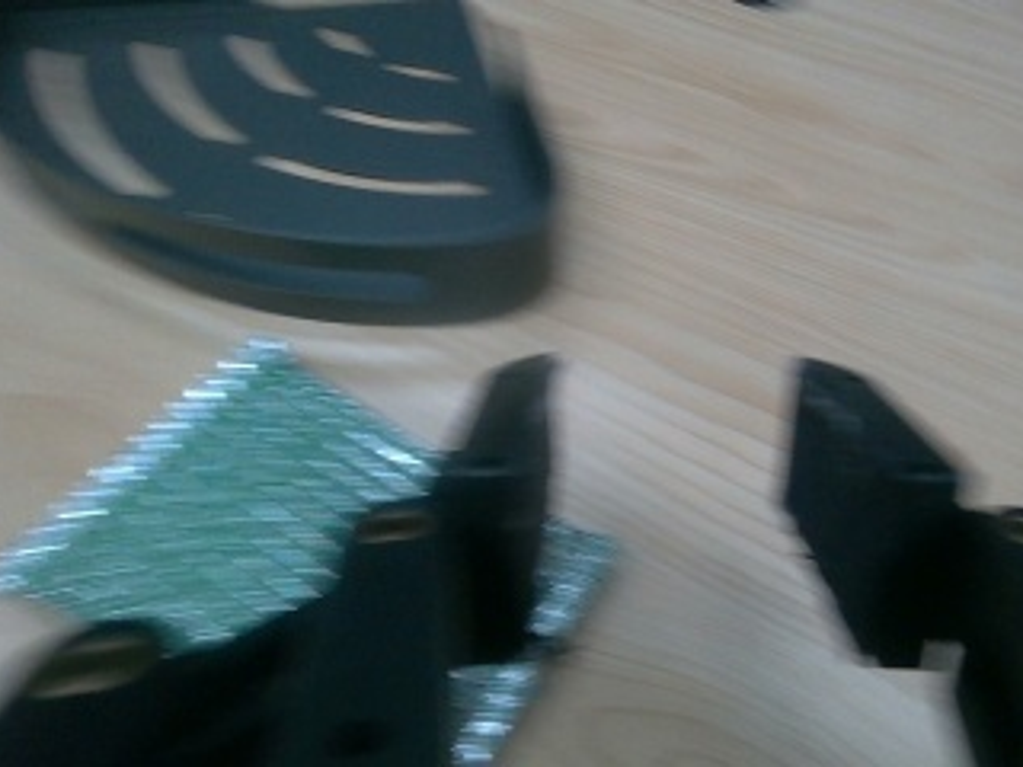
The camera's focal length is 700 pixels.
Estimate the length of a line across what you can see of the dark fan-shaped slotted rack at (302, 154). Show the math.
True span: about 18.8 cm
Opposite edges: (30, 161), (548, 161)
Span in the image = 548 - 30 = 518 px
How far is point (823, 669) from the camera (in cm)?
19.1
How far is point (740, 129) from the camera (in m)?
0.322
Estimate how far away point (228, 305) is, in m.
0.246
